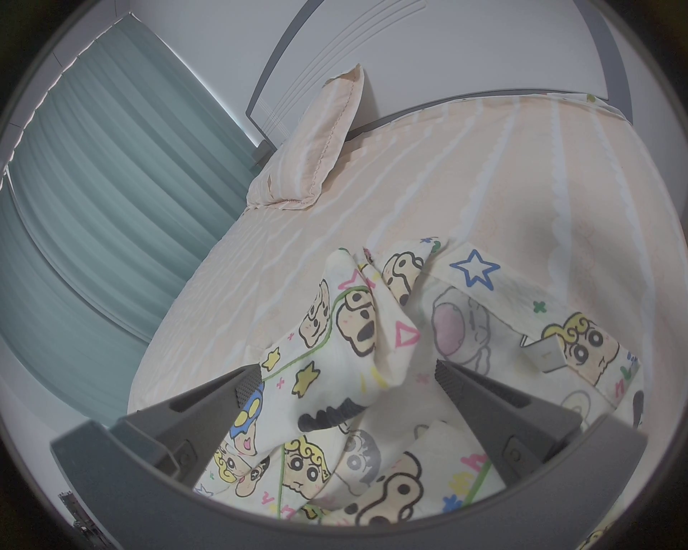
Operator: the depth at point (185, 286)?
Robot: 0.885 metres
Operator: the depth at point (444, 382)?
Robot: 0.076 metres
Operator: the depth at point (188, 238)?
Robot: 1.098 metres
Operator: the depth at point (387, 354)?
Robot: 0.073 metres
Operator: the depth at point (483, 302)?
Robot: 0.090 metres
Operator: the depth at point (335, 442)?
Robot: 0.090 metres
